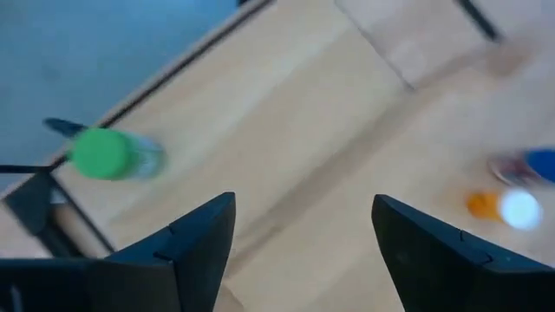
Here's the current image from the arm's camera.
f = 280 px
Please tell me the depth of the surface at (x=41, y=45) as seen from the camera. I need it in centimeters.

107.2 centimeters.

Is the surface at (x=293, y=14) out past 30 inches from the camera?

no

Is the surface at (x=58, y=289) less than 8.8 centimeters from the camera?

yes

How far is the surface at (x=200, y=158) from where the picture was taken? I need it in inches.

Roughly 13.3 inches from the viewpoint.

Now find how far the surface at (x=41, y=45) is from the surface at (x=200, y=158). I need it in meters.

roughly 1.187 meters

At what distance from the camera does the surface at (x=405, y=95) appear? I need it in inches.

I'd say 13.9 inches.

